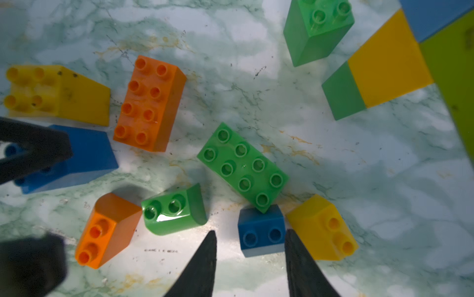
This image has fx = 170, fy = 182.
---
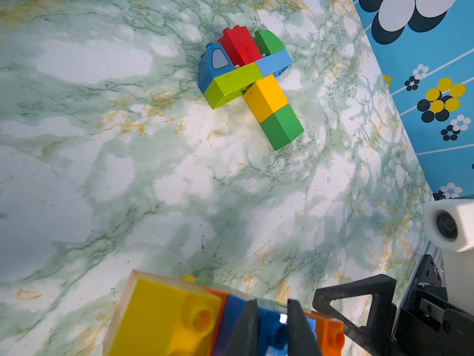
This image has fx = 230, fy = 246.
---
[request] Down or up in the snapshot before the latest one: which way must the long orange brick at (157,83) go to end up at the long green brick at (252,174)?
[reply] down
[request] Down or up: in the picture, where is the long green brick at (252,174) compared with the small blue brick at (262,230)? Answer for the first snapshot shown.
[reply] up
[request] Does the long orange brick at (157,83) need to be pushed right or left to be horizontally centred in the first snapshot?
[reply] right
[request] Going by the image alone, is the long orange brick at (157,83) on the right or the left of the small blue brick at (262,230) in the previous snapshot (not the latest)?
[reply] left
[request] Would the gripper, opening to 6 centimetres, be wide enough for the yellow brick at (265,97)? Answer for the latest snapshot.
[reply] yes
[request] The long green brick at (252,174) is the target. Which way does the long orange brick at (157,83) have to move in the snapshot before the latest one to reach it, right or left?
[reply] right
